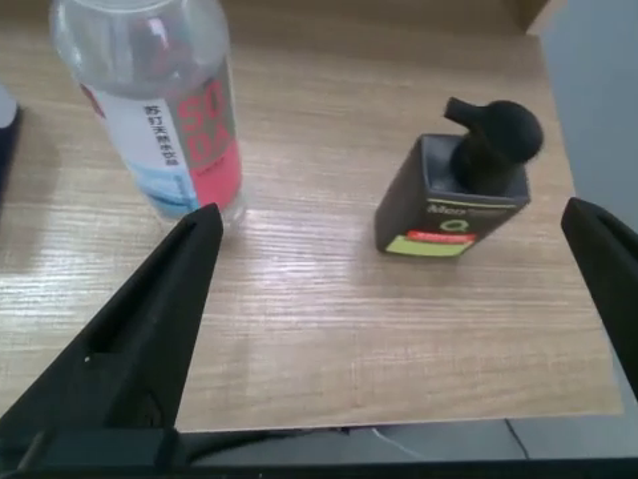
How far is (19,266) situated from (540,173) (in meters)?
0.38

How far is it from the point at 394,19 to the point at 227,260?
0.27 m

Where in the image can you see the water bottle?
(150, 108)

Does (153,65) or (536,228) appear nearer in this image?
(153,65)

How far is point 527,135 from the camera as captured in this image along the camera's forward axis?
17.7 cm

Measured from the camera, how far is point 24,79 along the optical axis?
312 millimetres

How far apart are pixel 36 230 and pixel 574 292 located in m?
0.38

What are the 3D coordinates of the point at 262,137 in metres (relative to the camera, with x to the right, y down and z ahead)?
(-0.041, -0.076, 0.328)

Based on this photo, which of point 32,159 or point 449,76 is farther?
point 449,76

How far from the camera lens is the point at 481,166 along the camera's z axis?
18.9 cm

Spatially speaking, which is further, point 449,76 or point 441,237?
point 449,76

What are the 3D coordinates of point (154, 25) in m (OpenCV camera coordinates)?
(-0.050, -0.065, 0.136)

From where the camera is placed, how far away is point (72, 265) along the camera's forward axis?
28.0 centimetres

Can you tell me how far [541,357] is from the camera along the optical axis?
0.30 m

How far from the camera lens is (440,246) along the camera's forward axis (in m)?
0.28

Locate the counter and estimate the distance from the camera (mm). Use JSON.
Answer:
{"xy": [330, 347], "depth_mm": 285}

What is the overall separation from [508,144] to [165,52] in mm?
136

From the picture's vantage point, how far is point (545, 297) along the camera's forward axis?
0.31m

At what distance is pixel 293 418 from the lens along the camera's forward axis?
0.27m
